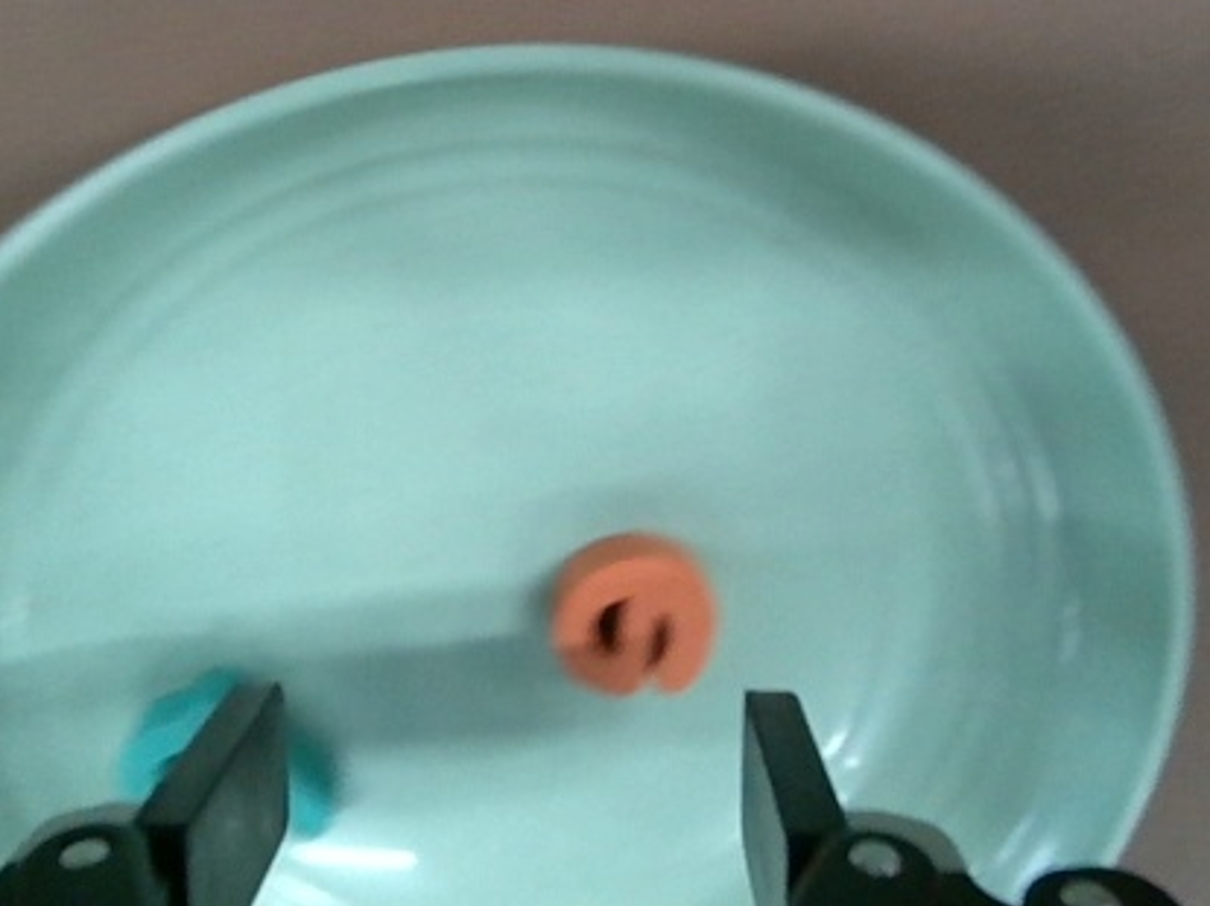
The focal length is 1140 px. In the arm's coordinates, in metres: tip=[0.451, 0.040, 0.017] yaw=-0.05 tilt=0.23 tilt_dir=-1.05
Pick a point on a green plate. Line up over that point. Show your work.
Green plate: pixel (284, 407)
Where the gripper would land: (511, 663)
Error right in the image ≈ -0.031 m
Error up in the image ≈ 0.046 m
Image right, in the arm's axes = (cos(yaw), sin(yaw)) = (cos(-0.05), sin(-0.05)) = (0.999, -0.050)
Image up, in the arm's axes = (-sin(yaw), cos(yaw)) = (0.050, 0.999)
Move = error right × image right + error up × image up = -0.031 × (0.999, -0.050) + 0.046 × (0.050, 0.999) = (-0.029, 0.048) m
Goal = tip + move = (0.451, 0.040) + (-0.029, 0.048) = (0.422, 0.088) m
Length of the move = √((-0.029)² + 0.048²) = 0.056 m
Already lined up (within 0.02 m)? 0.056 ≥ 0.02, so no
